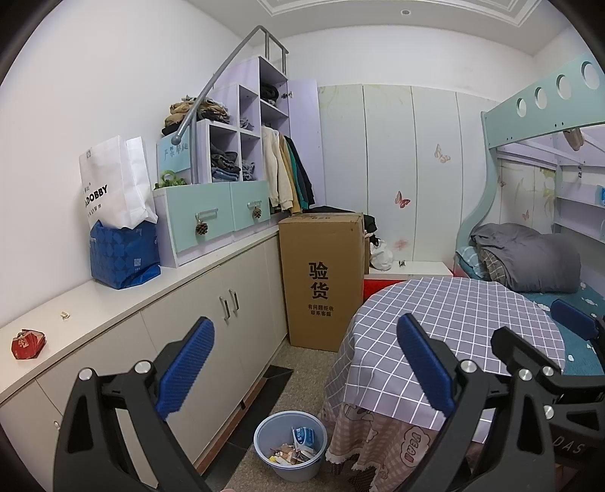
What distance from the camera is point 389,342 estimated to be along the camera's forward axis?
42.6 cm

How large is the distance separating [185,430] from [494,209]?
2.39 m

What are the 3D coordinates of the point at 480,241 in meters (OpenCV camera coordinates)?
(1.271, -0.084, 1.334)

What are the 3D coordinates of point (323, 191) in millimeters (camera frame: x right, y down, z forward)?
(151, -483, 1787)

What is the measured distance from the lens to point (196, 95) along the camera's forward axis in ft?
3.57

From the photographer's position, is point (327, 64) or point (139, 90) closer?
point (139, 90)

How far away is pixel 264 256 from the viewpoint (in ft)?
3.90

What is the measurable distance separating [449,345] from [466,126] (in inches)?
71.96

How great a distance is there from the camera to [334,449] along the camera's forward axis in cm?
42.4

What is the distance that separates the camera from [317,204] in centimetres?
182.3

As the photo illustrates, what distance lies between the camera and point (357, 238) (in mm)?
1165

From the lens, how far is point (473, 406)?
46 mm

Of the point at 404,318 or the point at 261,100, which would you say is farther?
the point at 261,100

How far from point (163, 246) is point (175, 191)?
0.679ft

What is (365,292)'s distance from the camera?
1.62 meters

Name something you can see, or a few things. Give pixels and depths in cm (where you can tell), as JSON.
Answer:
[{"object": "pale blue trash bin", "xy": [290, 447], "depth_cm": 70.0}, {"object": "crumpled red wrapper", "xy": [28, 343]}, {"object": "small white scrap", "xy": [64, 314]}, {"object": "round table", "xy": [454, 314], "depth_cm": 48.2}]

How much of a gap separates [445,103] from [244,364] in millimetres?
2258
